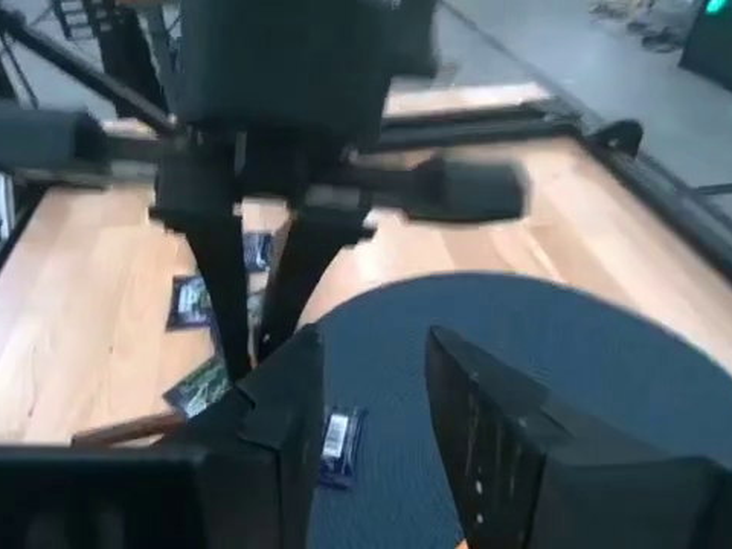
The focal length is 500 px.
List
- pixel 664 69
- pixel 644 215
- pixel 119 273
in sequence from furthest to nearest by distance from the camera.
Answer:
1. pixel 664 69
2. pixel 644 215
3. pixel 119 273

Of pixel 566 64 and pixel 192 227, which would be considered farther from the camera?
pixel 566 64

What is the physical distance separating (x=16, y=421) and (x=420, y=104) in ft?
2.182

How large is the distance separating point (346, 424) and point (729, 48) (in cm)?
374.8

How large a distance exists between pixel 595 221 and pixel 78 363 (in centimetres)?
53.8

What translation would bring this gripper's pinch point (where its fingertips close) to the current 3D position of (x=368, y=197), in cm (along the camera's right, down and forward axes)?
(-0.2, -4.6, 7.2)

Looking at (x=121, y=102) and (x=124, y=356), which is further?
(x=121, y=102)

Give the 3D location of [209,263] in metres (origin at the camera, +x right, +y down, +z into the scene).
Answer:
(-0.053, -0.004, 0.166)

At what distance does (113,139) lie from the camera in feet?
0.530

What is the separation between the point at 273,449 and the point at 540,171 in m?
0.646

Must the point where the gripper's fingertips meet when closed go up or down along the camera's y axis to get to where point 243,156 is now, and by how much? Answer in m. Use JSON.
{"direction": "up", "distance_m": 0.057}

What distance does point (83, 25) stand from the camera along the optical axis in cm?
161.6

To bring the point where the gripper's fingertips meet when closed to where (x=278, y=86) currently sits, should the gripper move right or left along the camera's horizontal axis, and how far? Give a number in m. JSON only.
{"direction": "left", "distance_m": 0.024}

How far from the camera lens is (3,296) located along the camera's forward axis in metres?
0.468

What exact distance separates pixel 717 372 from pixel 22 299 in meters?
0.619

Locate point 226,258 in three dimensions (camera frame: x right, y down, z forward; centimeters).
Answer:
(-4.8, -0.6, 16.7)

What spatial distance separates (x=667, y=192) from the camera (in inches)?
22.59

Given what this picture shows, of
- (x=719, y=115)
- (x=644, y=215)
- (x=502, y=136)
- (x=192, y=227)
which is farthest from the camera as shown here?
(x=719, y=115)

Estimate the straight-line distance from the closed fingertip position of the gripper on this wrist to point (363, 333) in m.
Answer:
0.325

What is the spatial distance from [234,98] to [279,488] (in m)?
0.093

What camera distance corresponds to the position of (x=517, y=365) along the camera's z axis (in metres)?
0.409

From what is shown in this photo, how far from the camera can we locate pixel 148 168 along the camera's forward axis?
167mm

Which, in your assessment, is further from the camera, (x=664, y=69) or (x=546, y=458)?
(x=664, y=69)

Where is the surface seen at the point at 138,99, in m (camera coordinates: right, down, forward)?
(-0.277, -0.212, 0.581)

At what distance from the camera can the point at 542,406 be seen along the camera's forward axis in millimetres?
72

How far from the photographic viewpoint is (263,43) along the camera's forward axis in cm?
11.5

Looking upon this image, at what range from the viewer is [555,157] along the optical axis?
67.1 cm
